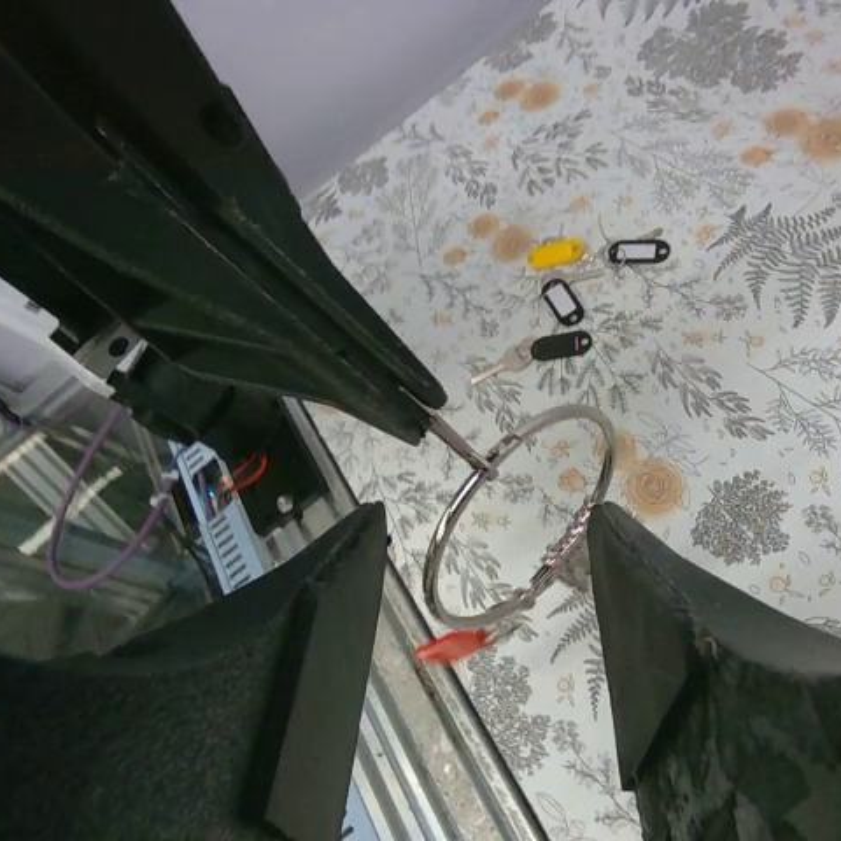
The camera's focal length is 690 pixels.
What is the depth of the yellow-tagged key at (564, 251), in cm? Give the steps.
Real size ≈ 4.8 cm
Edges: (528, 259), (585, 248)
Apparent size = √((585 − 528)² + (259 − 248)²) = 58 px
Distance from the camera = focal length × real size ÷ apparent size = 690 × 4.8 ÷ 58 = 57.1 cm
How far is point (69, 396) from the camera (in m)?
0.760
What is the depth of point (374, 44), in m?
0.727
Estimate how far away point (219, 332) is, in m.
0.167
